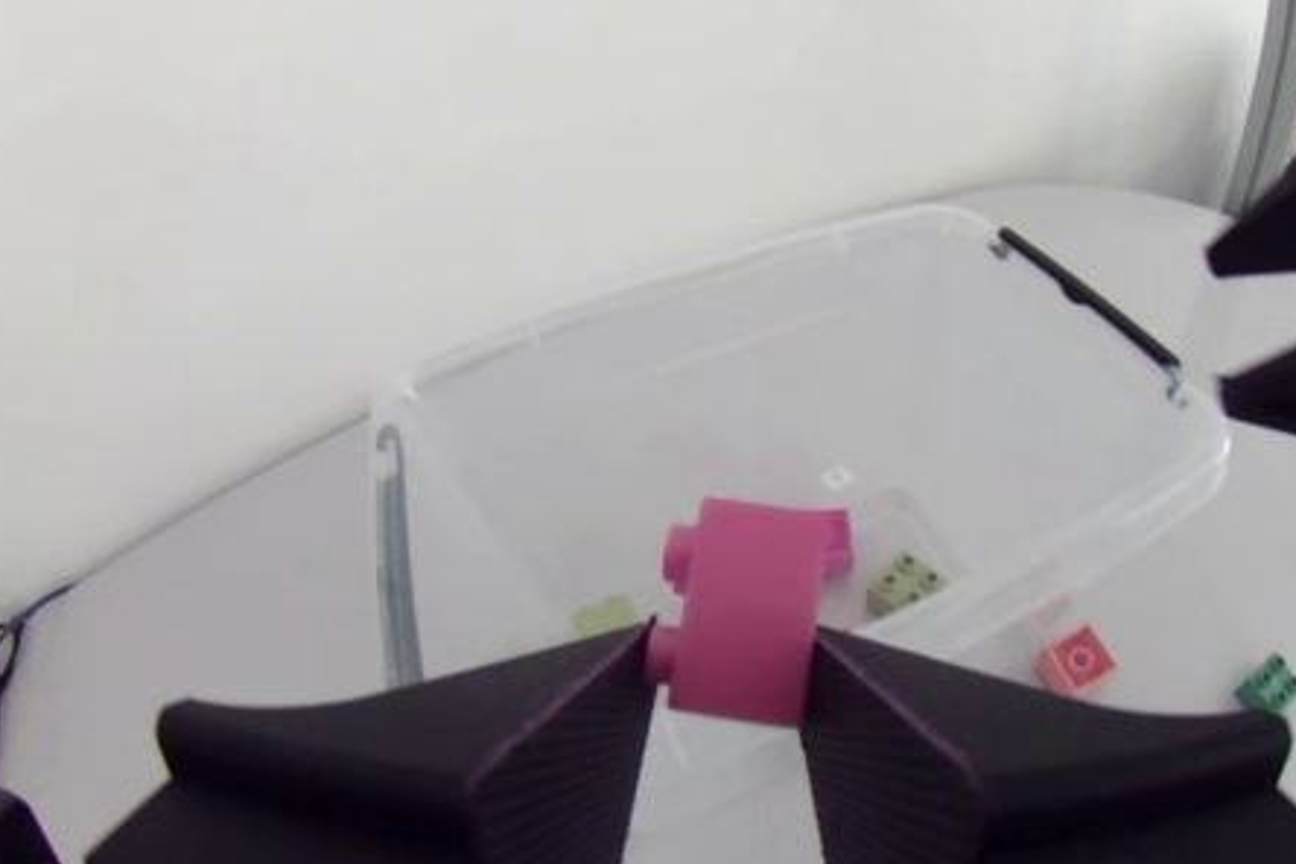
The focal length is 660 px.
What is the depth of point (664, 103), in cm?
47.6
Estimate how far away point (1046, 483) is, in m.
0.286
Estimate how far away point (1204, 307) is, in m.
0.516
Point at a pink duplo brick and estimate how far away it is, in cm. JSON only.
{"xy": [751, 596], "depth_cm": 10.1}
